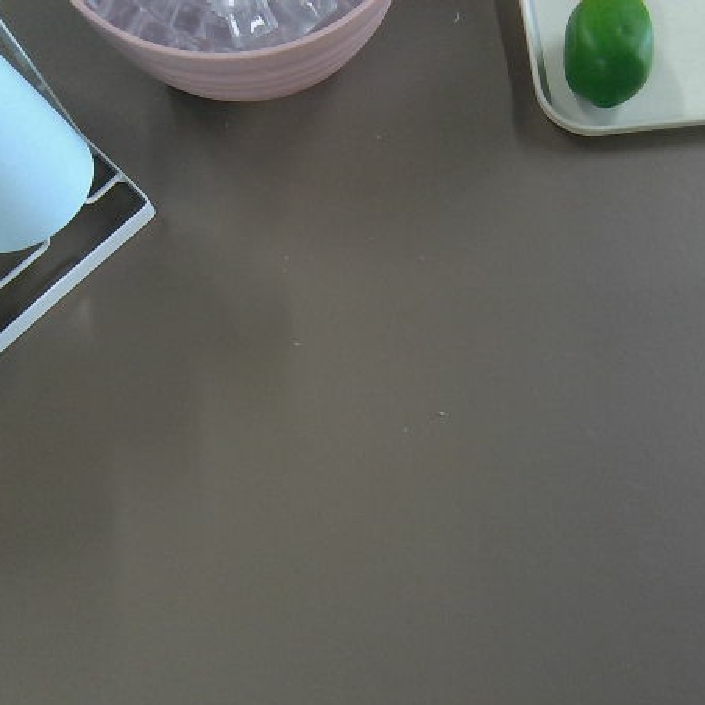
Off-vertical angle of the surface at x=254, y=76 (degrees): 13
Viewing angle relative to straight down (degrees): 14
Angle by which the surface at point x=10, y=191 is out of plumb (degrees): 24
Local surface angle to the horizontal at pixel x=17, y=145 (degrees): 68
